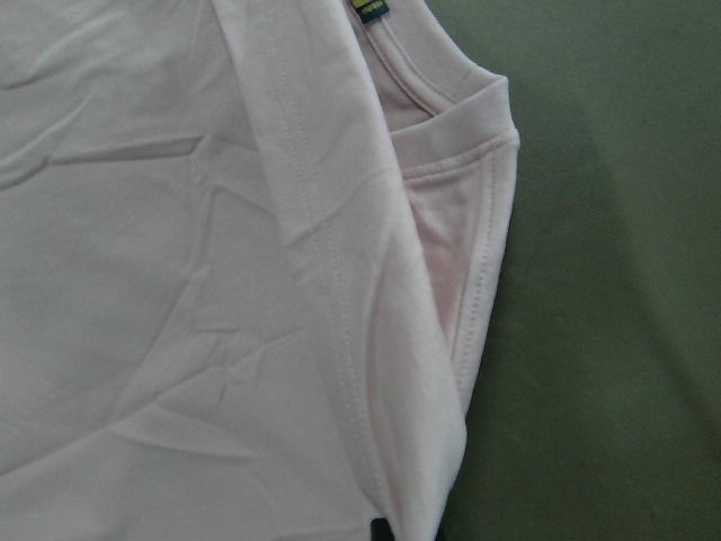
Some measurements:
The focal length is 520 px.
Measured from the camera, the spot at (337, 331) is 18.6 cm away.
The z-distance from the camera to the spot at (225, 347) is 21.2 cm.
The spot at (631, 410) is at a depth of 18.8 cm.
From the lens, the spot at (508, 103) is about 19.3 cm away.
The spot at (505, 43) and the spot at (337, 331) sit about 12.3 cm from each other.
The distance of the spot at (159, 374) from the spot at (631, 410) is about 18.4 cm.
Along the camera's viewing axis, the spot at (159, 374) is 21.7 cm out.
